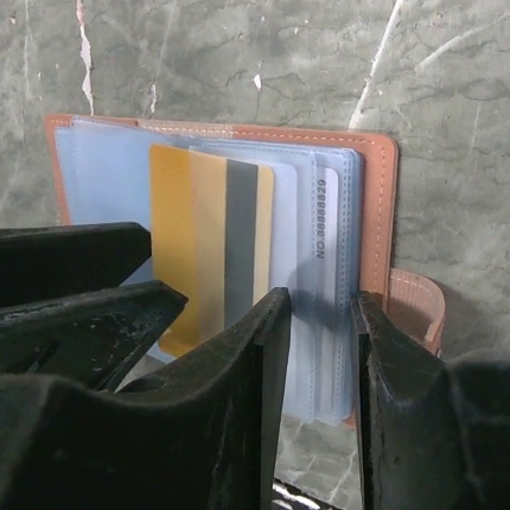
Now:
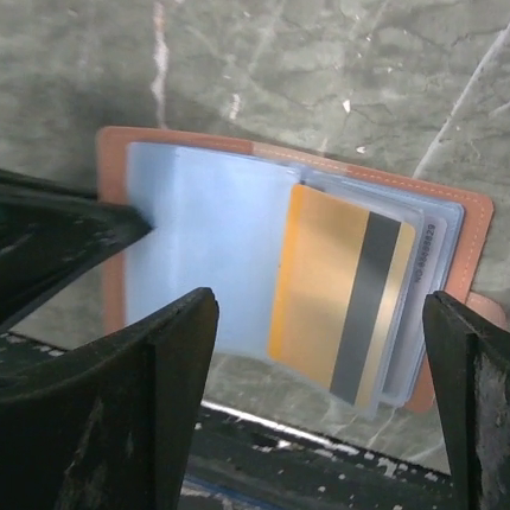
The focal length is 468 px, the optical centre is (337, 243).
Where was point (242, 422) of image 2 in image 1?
hidden
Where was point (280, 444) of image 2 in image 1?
hidden
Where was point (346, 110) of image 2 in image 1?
[258, 87]
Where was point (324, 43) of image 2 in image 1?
[227, 10]
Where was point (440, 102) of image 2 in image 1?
[356, 62]
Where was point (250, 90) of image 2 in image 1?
[165, 77]
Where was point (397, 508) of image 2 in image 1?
out of view
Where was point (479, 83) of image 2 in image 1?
[398, 30]
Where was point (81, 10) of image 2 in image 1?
[19, 15]
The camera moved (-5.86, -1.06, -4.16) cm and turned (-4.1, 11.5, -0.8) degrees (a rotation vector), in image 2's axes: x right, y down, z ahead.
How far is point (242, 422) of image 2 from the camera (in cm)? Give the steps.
In image 1: hidden, so can't triangulate
Depth ≈ 25.2 cm
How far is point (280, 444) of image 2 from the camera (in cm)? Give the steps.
In image 1: hidden, so can't triangulate
Depth ≈ 24.9 cm
